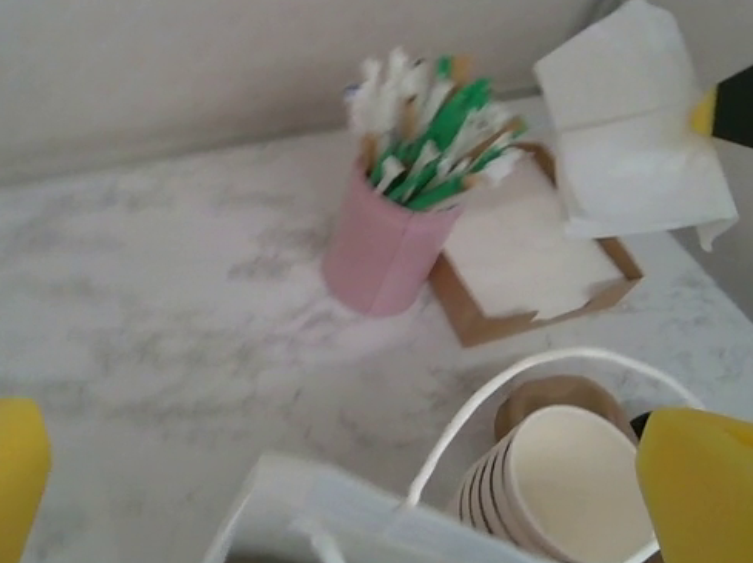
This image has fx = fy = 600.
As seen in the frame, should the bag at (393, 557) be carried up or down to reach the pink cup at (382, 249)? up
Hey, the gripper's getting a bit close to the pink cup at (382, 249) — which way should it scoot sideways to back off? left
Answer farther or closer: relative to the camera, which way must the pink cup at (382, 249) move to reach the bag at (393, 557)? closer
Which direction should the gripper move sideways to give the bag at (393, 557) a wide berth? left
